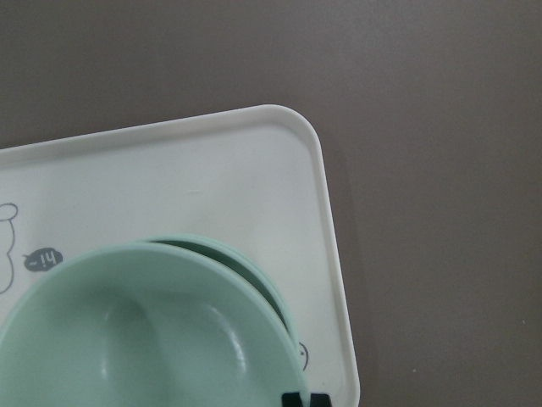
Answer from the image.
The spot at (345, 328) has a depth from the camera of 10.1 inches.
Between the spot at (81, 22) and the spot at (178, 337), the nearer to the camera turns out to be the spot at (178, 337).
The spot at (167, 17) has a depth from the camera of 10.9 inches.
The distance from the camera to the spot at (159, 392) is 8.5 inches.
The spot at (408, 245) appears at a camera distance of 10.3 inches.
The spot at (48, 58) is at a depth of 11.1 inches.
